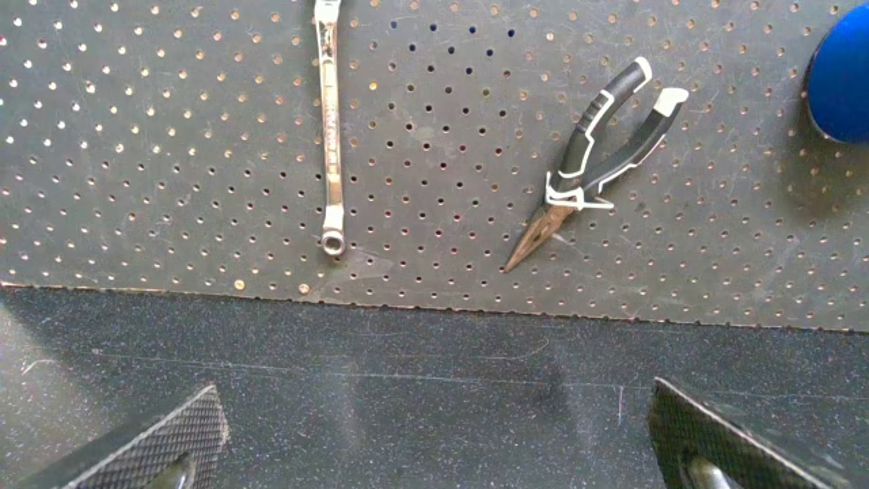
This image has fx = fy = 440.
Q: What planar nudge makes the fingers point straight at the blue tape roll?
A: 247mm to the right, 52mm up
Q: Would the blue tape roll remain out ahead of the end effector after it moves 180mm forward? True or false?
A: true
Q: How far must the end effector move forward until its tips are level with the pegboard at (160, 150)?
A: 229mm
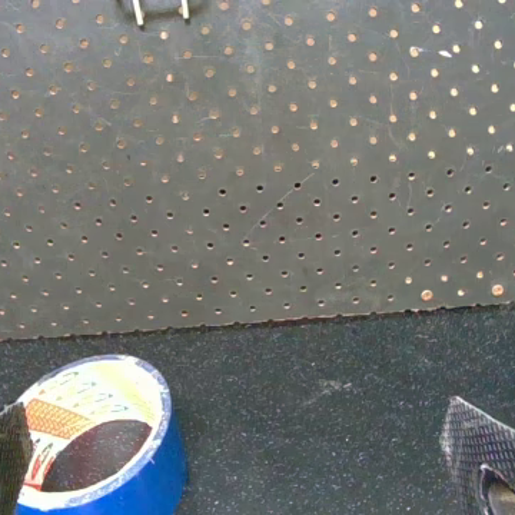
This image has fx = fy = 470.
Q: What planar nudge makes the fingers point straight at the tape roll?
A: 73mm to the left, 151mm down
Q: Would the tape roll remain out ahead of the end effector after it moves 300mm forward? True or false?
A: false
